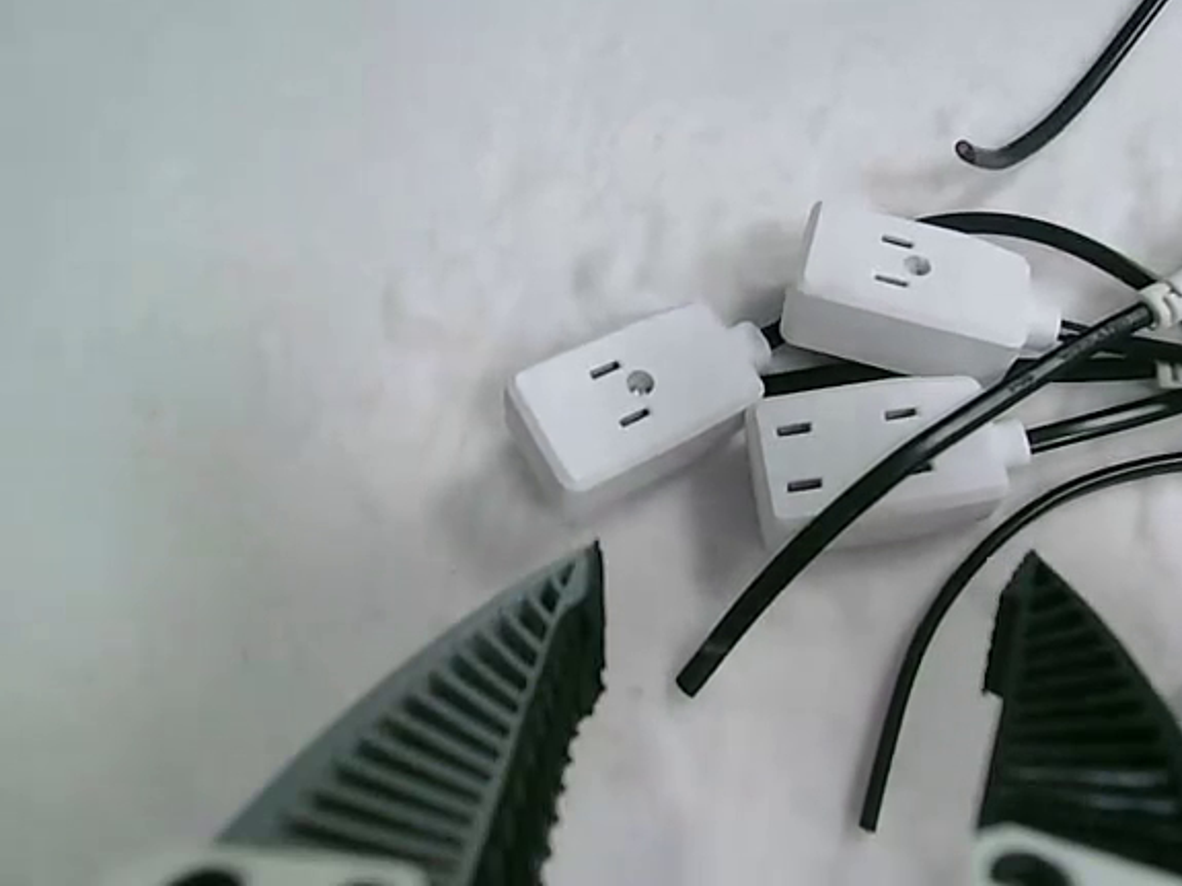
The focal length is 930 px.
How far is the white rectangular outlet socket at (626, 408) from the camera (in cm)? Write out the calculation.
Actual size ≈ 4.5 cm
Opposite edges: (526, 454), (746, 353)
Apparent size = √((746 − 526)² + (454 − 353)²) = 242 px
Distance = focal length × actual size ÷ apparent size = 930 × 4.5 ÷ 242 = 17.3 cm
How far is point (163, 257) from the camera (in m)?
0.216
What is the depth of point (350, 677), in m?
0.180
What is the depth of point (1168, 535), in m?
0.174
